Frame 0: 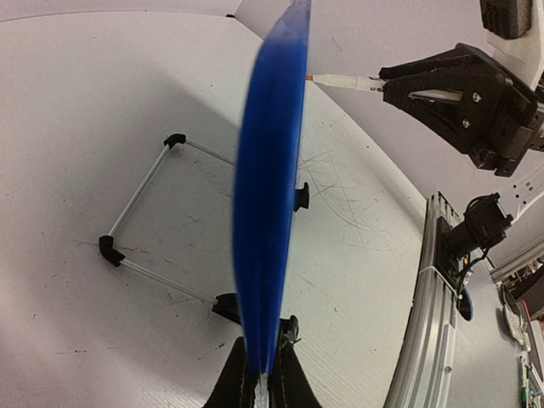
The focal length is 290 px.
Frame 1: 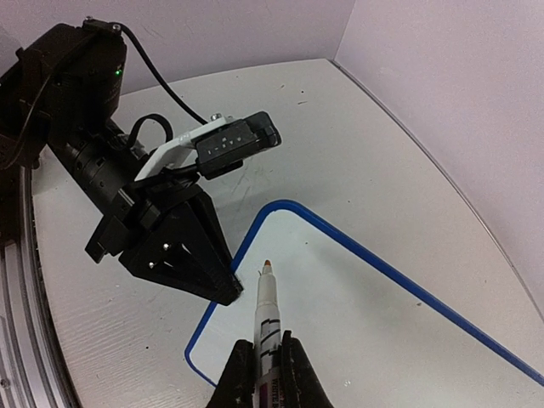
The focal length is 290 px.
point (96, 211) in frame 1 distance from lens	14.0 inches.
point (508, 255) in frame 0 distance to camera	24.4 inches.
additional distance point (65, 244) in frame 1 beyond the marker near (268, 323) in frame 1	8.7 inches.
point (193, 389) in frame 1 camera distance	10.4 inches.
